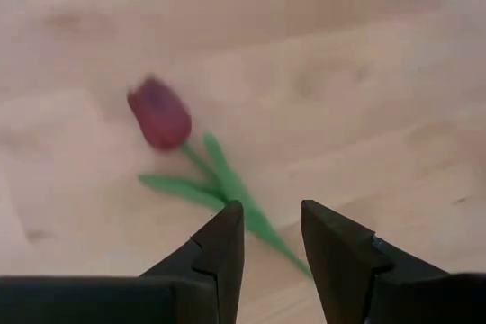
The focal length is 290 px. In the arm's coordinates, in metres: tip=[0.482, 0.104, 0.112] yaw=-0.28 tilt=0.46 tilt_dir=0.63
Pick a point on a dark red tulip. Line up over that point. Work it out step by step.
Dark red tulip: at (160, 113)
Where the gripper would land: (215, 192)
Gap right in the picture ≈ -0.039 m
Gap up in the picture ≈ 0.051 m
Picture right, in the arm's axes = (cos(yaw), sin(yaw)) = (cos(-0.28), sin(-0.28)) = (0.961, -0.276)
Picture up, in the arm's axes = (-sin(yaw), cos(yaw)) = (0.276, 0.961)
Move = gap right · picture right + gap up · picture up = -0.039 · (0.961, -0.276) + 0.051 · (0.276, 0.961) = (-0.023, 0.060) m
New position = tip + move = (0.482, 0.104) + (-0.023, 0.060) = (0.459, 0.164) m
Distance to move = √((-0.023)² + 0.060²) = 0.064 m
Lined up before the move (within 0.02 m)? 0.064 ≥ 0.02, so no
